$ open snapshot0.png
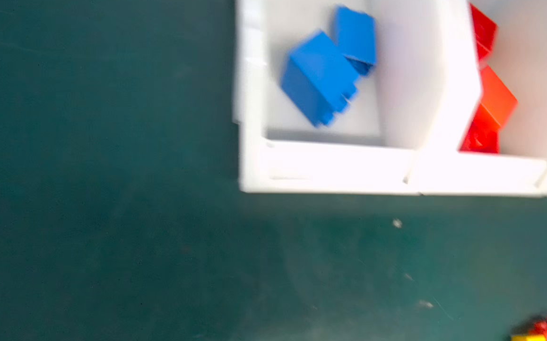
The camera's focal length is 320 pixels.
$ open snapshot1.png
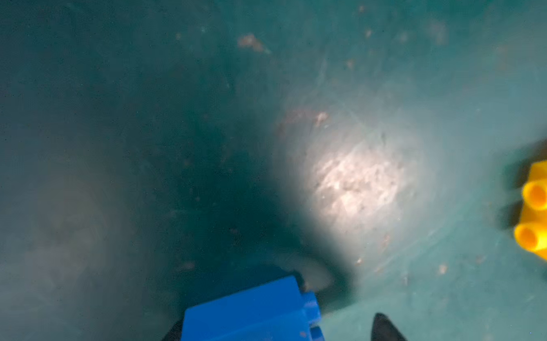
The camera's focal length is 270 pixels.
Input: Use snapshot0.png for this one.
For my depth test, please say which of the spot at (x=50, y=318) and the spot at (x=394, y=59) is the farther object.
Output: The spot at (x=394, y=59), I'd say.
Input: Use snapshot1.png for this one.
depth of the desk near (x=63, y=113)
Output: Roughly 6.9 cm.
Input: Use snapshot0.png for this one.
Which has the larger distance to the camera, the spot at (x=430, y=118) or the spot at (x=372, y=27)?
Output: It's the spot at (x=372, y=27).
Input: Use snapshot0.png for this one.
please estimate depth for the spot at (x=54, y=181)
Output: Close to 20.0 cm.
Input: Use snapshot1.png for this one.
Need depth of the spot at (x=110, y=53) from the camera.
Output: 6.6 cm.
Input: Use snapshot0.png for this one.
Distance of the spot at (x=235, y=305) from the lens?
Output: It's about 19.1 cm away.
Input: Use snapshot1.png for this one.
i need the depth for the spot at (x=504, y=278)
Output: 11.6 cm from the camera.
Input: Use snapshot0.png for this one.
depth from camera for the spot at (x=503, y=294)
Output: 21.8 cm or so.
